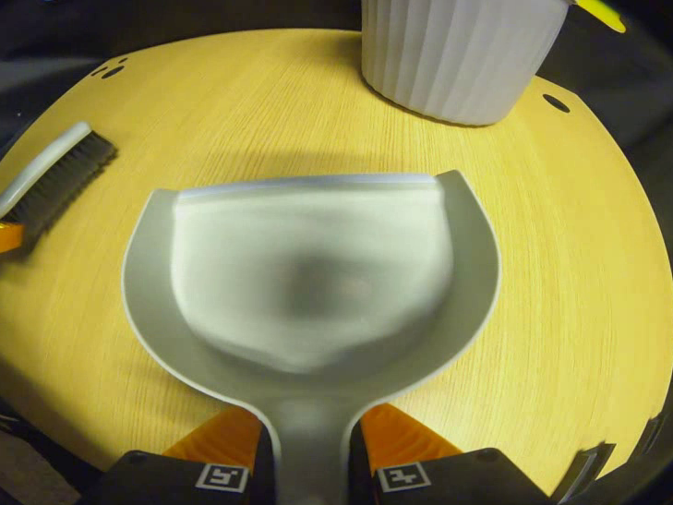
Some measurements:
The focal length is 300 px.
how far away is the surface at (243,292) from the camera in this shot around 16.3 cm
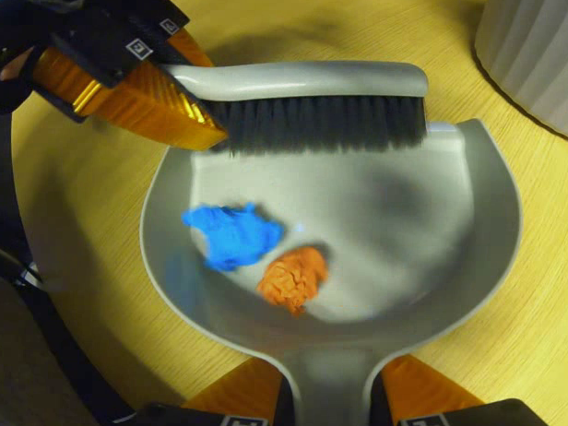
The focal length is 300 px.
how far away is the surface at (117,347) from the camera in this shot around 18.2 cm
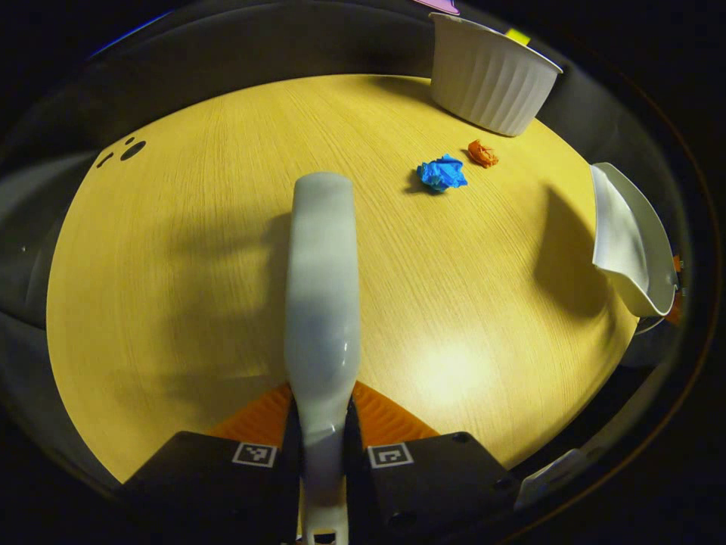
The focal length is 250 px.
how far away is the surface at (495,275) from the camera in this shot around 19.4 cm
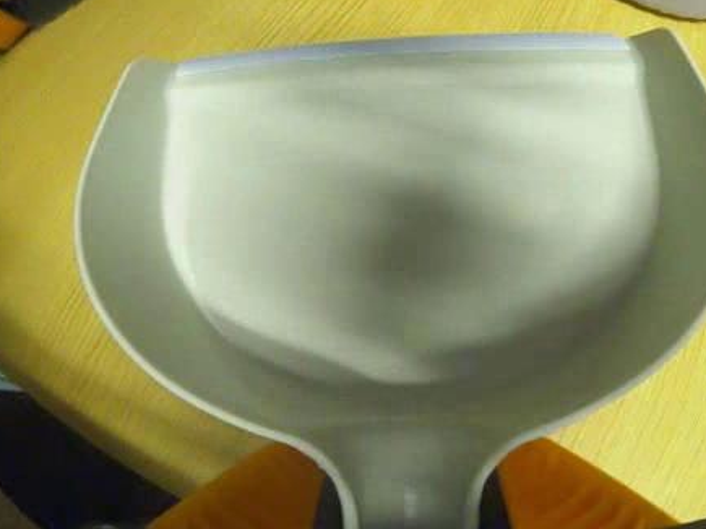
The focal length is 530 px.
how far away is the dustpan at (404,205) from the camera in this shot around 17.4 cm
